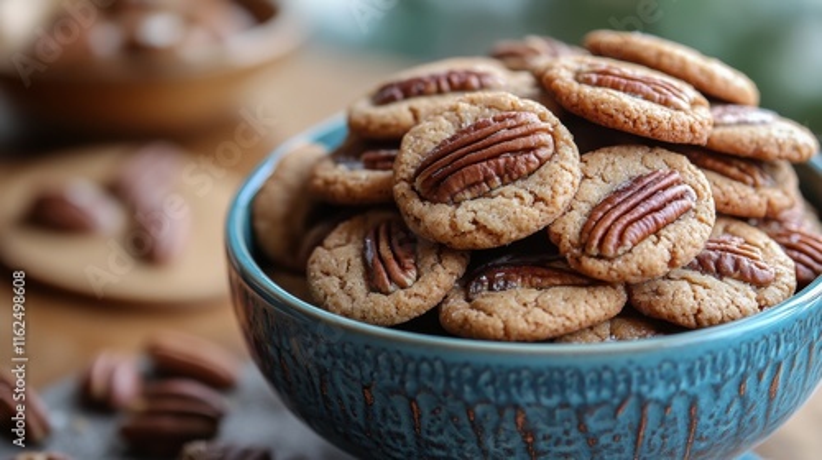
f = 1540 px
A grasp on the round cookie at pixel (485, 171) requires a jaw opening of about five centimetres.
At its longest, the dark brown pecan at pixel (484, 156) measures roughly four centimetres.
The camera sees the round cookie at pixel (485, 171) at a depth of thirty-seven centimetres.
